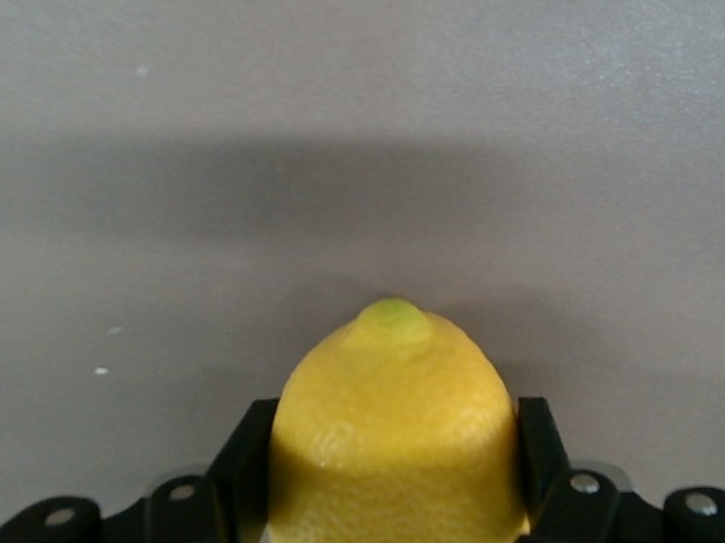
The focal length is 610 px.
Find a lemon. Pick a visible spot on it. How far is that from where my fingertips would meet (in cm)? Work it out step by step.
Where the fingertips would meet: pixel (399, 425), depth ≈ 16.4 cm
Lemon: pixel (395, 464), depth ≈ 12.1 cm
Forward = object depth - fingertip depth = 12.1 - 16.4 = -4.3 cm
Right of the fingertips ≈ 0.2 cm
Down from the fingertips ≈ -0.7 cm
Total distance = √(forward² + right² + down²) = √((-4.3)² + 0.2² + (-0.7)²) = 4.4 cm
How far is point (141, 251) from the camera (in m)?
0.186
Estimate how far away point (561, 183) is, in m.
0.176
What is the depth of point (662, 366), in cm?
18.2
